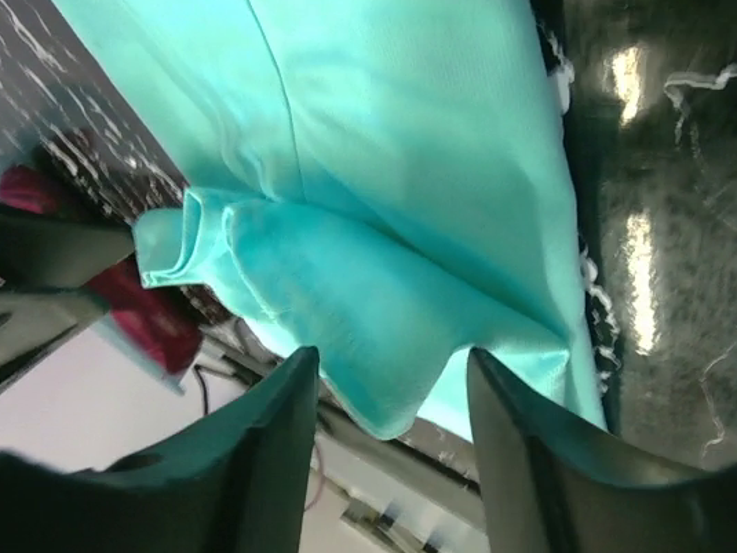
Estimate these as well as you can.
The cloth at (393, 156) appears at a camera distance of 6.3in.
Relative to the camera, pixel (544, 362) sits at a depth of 6.9in.
Of pixel (109, 135) and pixel (504, 334), the shallower in depth is pixel (504, 334).
Between pixel (717, 459) and pixel (108, 149), the nearer to the camera turns out to be pixel (717, 459).
The distance between the lens and pixel (28, 80) is 15.3in.
In camera coordinates, pixel (277, 242) has a depth of 7.6in.
The vector from pixel (504, 334) to the cloth at (393, 156) has a length of 2.5in.
